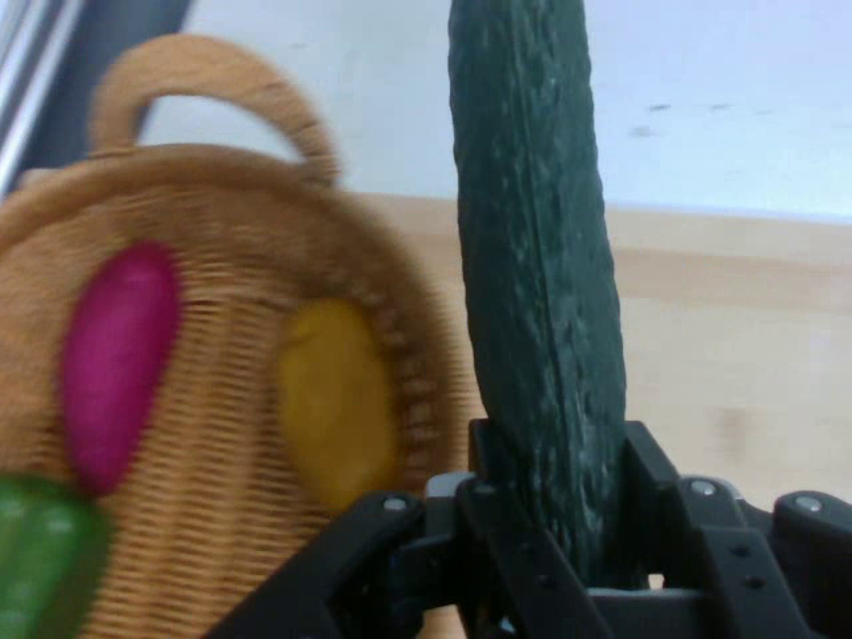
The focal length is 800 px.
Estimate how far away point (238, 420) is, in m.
0.362
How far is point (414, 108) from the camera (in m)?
0.439
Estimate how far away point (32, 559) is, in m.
0.327
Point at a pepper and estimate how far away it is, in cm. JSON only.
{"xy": [55, 531], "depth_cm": 33.2}
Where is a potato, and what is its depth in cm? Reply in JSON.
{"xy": [125, 320], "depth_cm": 34.2}
